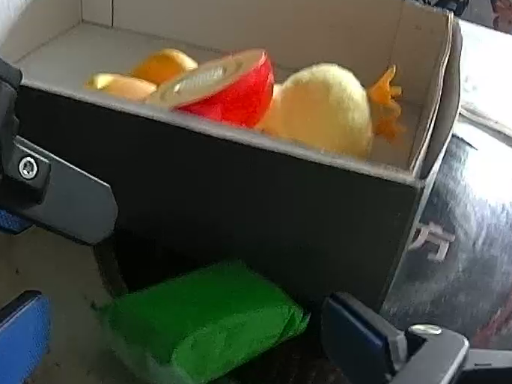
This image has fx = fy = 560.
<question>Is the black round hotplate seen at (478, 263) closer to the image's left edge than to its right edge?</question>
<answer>No.</answer>
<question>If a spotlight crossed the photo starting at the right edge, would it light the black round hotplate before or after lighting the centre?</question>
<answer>Before.</answer>
